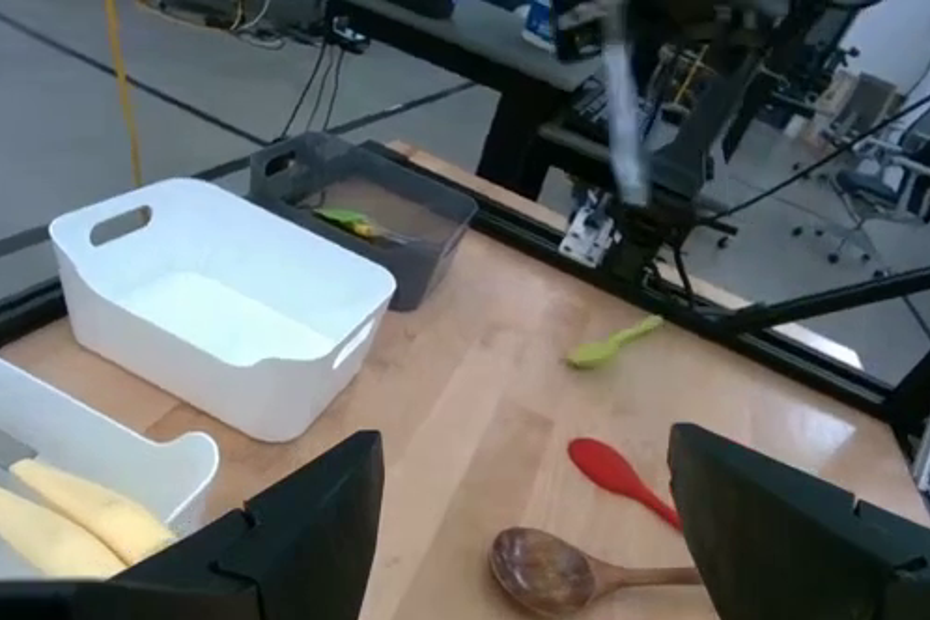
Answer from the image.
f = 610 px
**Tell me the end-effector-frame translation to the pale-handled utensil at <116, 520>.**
14.1 cm to the left, then 8.5 cm down, then 9.2 cm forward

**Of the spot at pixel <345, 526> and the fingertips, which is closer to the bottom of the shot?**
The spot at pixel <345, 526>

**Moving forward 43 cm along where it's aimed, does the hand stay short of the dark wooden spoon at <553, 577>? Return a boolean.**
False

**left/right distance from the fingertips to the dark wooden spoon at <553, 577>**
4.1 cm to the right

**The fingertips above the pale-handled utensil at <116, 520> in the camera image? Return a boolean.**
True

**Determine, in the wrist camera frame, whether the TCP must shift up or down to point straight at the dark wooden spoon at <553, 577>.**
Down

